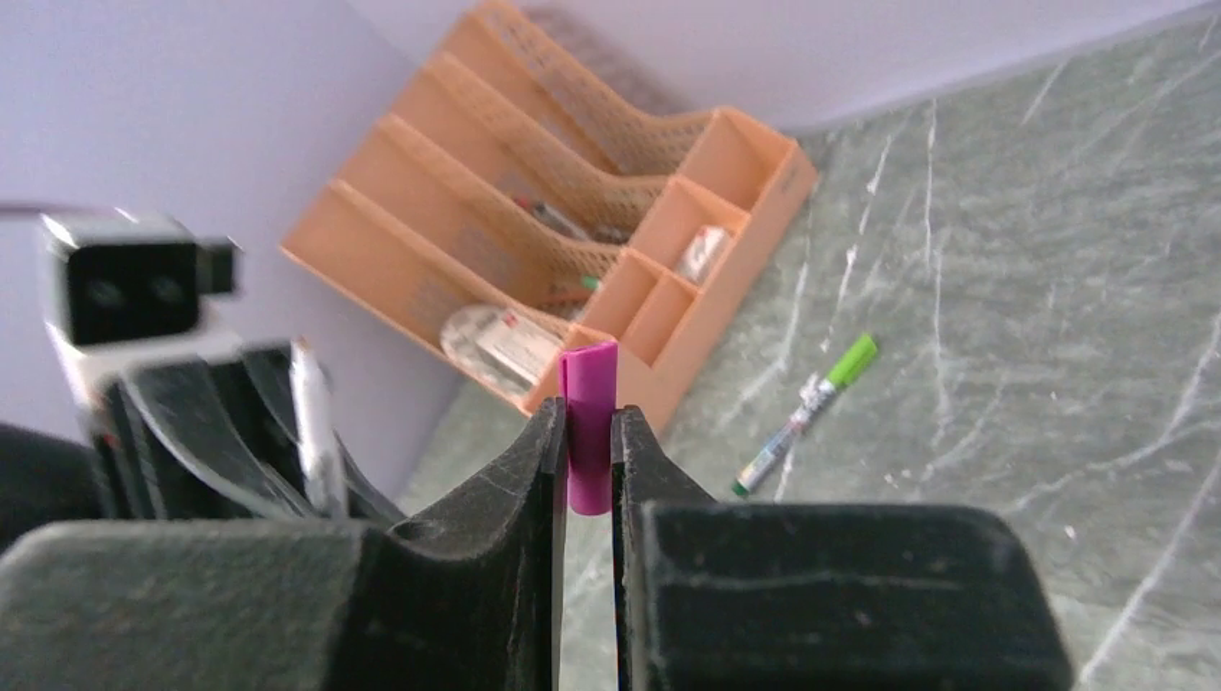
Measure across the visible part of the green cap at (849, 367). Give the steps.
Actual size ~ 4.0 cm
Opposite edges: (834, 385), (873, 341)
Size in the image = sqrt((873 - 834)**2 + (385 - 341)**2) = 59 px
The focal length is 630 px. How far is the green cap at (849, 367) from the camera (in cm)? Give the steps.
Depth = focal length * actual size / size in the image = 630 * 4.0 / 59 = 42.7 cm
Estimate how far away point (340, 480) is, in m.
0.187
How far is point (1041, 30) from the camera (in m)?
0.474
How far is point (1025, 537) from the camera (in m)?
0.308
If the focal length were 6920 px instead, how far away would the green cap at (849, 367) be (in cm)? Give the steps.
Depth = focal length * actual size / size in the image = 6920 * 4.0 / 59 = 469.2 cm
